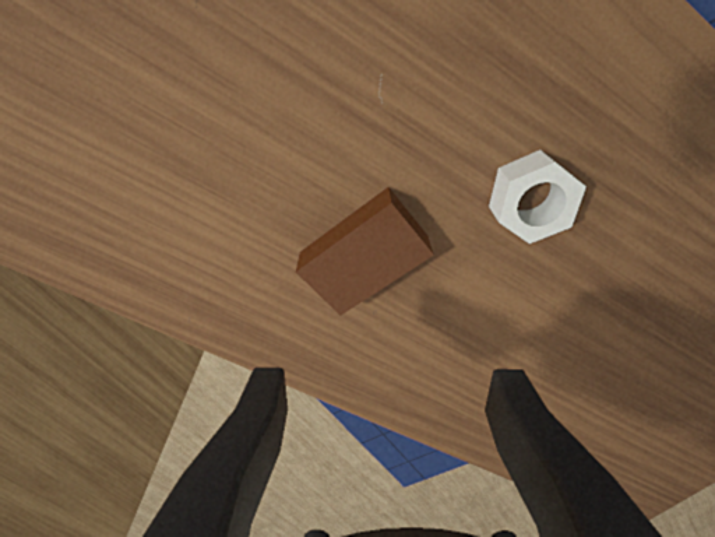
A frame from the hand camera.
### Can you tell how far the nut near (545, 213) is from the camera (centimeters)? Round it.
Close to 20 centimeters.

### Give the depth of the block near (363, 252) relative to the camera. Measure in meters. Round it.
It's roughly 0.20 meters from the lens.

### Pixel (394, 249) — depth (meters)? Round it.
0.20 meters from the camera.

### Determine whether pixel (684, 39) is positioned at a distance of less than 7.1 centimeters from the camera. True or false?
false

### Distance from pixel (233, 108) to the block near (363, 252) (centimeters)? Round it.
They're about 8 centimeters apart.

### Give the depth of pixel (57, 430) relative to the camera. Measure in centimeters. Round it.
48 centimeters or so.

